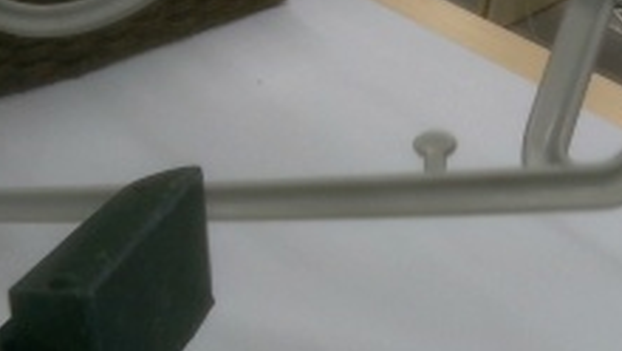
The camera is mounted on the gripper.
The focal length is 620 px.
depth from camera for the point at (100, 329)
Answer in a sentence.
From the lens, the point at (100, 329) is about 70 mm away.
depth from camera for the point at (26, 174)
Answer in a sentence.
From the lens, the point at (26, 174) is about 342 mm away.
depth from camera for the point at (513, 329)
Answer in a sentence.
From the lens, the point at (513, 329) is about 274 mm away.
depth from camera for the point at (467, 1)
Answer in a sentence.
From the lens, the point at (467, 1) is about 2089 mm away.
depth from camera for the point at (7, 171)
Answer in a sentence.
From the lens, the point at (7, 171) is about 343 mm away.
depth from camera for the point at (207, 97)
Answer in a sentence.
From the lens, the point at (207, 97) is about 403 mm away.
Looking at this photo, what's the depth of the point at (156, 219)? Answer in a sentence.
The estimated depth of the point at (156, 219) from the camera is 84 mm.
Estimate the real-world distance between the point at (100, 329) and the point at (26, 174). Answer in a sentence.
The distance of the point at (100, 329) from the point at (26, 174) is about 301 mm.
